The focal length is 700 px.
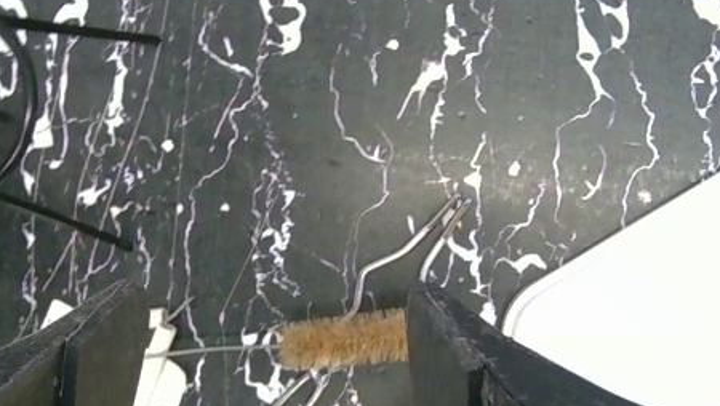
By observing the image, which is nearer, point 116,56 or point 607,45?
point 607,45

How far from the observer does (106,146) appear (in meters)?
0.391

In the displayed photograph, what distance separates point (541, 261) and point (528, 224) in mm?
20

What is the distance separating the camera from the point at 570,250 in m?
0.355

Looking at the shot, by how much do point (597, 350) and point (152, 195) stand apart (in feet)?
0.812

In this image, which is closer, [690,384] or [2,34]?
[690,384]

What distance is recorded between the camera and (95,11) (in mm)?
394

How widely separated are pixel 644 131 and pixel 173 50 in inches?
9.94

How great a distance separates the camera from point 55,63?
39.7 centimetres

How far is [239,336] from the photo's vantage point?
37.8cm

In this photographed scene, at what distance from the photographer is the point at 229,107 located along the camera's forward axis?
1.252 feet

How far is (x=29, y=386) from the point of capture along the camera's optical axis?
84mm

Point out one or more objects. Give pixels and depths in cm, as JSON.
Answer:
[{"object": "small bristle brush", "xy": [344, 341], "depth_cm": 35.0}]

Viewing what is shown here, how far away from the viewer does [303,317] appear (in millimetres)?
374

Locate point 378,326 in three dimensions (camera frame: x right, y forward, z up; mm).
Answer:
(9, 349, -62)

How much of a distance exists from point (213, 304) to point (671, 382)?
23.3cm

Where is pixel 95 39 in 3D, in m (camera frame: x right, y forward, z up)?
(-0.154, 0.394, 0.095)
